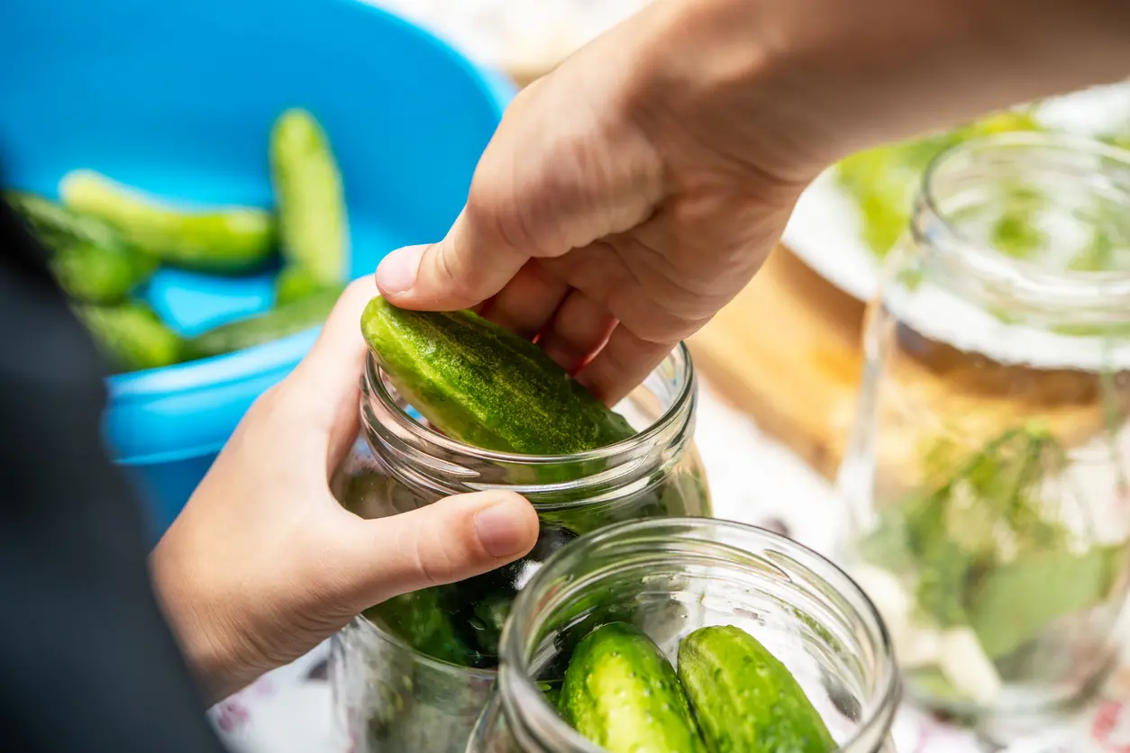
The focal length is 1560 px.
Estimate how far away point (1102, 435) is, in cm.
61.6
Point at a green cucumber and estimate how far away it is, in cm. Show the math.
Location: (486, 383)
Endpoints: (361, 324), (622, 440)
Size in pixels = sqrt((622 - 361)^2 + (440 - 324)^2) = 286 px
Real size ≈ 8.0 cm
Depth = focal length * real size / size in pixels = 1560 * 8.0 / 286 = 43.6 cm
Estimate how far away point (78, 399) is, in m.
0.299
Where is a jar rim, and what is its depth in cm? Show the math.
Location: (537, 459)
Endpoints: (396, 426), (693, 399)
Size in pixels = sqrt((693 - 396)^2 + (426 - 399)^2) = 298 px
Real size ≈ 8.2 cm
Depth = focal length * real size / size in pixels = 1560 * 8.2 / 298 = 42.9 cm
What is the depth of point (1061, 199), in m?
0.655
